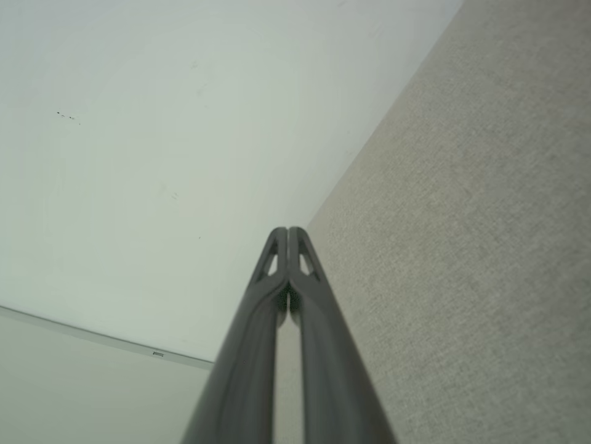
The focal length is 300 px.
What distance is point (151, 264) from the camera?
0.841 m

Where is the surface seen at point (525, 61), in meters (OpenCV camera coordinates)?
(0.154, -0.108, 0.200)

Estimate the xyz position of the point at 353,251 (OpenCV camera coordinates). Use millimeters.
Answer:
(60, 31, 319)

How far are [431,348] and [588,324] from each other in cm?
8.3

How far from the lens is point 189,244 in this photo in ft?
2.604

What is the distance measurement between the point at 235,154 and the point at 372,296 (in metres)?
0.477

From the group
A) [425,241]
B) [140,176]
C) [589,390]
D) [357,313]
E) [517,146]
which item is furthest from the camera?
[140,176]

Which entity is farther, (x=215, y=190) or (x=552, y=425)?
(x=215, y=190)

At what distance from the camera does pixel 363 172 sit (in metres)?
0.370

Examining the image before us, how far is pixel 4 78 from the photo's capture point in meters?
0.528

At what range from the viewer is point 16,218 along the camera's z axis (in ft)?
2.240

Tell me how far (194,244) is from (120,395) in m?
0.651

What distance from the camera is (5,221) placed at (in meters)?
0.682

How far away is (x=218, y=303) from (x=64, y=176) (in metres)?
0.535

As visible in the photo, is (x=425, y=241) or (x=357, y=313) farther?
(x=357, y=313)

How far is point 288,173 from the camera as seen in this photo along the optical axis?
666 millimetres

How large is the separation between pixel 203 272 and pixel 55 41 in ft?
1.989

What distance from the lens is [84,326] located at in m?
1.006

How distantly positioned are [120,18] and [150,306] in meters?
0.793

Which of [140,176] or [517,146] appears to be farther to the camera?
[140,176]

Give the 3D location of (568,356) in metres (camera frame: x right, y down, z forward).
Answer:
(0.117, 0.058, 0.129)

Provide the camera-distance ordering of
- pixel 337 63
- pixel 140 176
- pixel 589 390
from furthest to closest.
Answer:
1. pixel 140 176
2. pixel 337 63
3. pixel 589 390

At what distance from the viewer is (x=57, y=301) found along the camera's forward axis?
863 mm
